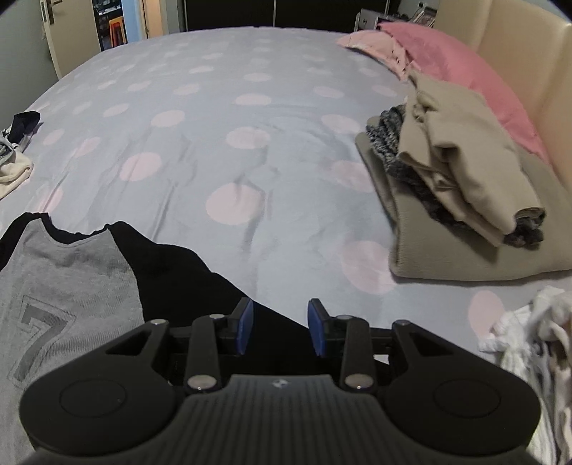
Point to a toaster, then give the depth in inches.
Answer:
I don't see the toaster anywhere in the frame.
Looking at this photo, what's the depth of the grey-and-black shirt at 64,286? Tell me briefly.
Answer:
Somewhere near 9.1 inches.
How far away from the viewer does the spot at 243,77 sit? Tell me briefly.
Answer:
Roughly 22.7 inches.
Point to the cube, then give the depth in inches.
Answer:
No cube in view, so I can't say.
